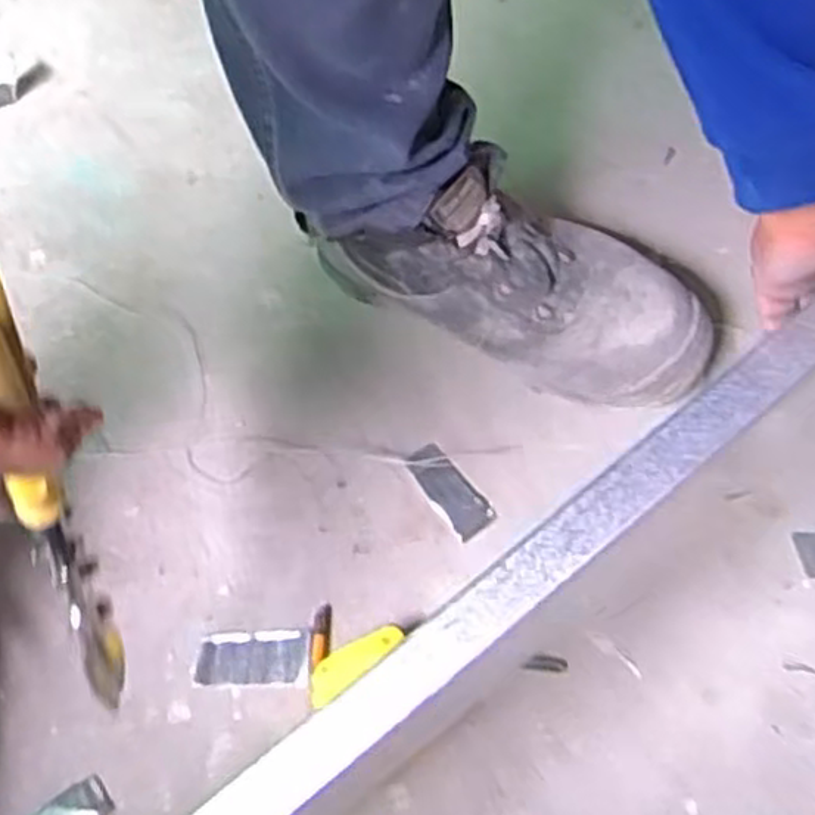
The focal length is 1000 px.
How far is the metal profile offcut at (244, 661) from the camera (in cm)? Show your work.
Endpoints: (195, 661), (307, 657)
True size: about 6.9 cm
Size in the image = sqrt((307 - 195)^2 + (661 - 657)^2) = 112 px
Distance = focal length * true size / size in the image = 1000 * 6.9 / 112 = 61.6 cm
